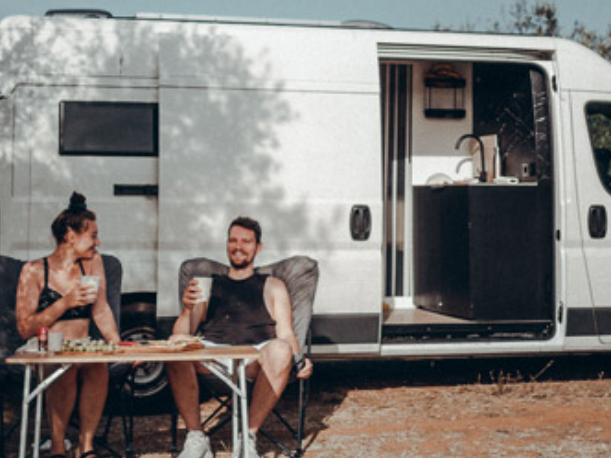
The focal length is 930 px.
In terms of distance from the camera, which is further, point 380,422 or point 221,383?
point 380,422

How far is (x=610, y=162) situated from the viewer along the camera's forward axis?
722 centimetres

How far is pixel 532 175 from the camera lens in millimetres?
7651

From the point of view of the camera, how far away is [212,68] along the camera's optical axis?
6361mm

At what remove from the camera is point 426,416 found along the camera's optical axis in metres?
6.56

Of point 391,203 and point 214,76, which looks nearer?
point 214,76

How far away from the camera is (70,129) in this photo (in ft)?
20.3

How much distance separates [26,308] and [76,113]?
1729 millimetres

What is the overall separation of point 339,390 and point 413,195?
203 cm

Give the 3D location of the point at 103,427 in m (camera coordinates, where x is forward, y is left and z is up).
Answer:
(6.26, 1.36, -1.34)

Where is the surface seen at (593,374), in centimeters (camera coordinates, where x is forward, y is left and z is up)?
(825, -254, -128)

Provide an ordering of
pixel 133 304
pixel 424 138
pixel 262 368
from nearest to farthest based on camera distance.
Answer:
pixel 262 368 < pixel 133 304 < pixel 424 138

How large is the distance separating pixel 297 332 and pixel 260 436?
2.50ft

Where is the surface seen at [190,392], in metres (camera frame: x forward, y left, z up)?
(5.19, 0.64, -0.92)

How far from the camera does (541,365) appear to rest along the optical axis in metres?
8.80

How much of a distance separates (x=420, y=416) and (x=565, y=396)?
4.61 ft

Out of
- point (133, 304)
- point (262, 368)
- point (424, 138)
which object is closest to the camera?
point (262, 368)

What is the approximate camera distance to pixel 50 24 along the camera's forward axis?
20.5ft

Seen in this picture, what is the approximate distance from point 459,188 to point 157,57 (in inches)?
106

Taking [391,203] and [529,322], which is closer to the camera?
[529,322]

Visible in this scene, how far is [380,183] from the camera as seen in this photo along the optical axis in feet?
21.5

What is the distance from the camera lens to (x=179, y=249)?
6.22m

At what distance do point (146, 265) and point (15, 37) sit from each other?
5.78 ft
